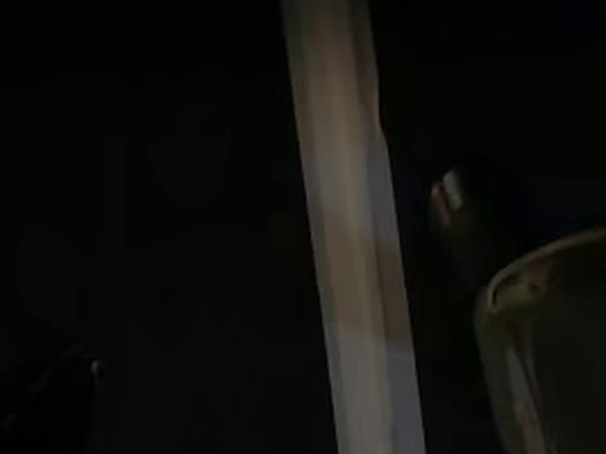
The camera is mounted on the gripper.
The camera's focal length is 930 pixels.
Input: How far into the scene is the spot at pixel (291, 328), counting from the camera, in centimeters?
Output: 68
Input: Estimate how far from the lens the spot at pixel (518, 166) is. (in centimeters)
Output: 64
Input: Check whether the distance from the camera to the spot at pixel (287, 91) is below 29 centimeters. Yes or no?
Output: No
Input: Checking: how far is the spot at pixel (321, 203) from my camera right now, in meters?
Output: 0.65
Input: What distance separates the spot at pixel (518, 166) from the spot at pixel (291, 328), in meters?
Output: 0.20
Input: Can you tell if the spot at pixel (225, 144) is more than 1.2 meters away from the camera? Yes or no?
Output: No
